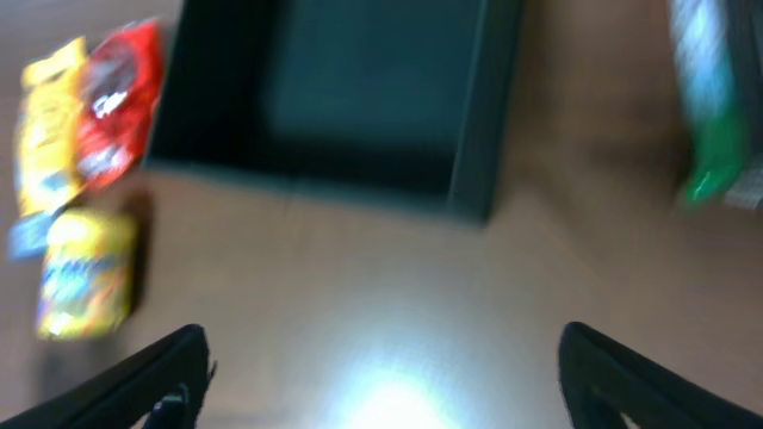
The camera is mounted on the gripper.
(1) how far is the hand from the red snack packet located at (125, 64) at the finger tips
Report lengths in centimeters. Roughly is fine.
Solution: Around 36 centimeters
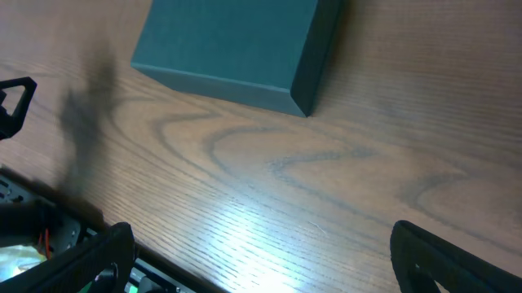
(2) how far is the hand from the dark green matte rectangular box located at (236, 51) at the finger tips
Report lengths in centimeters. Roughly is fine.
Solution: Around 20 centimeters
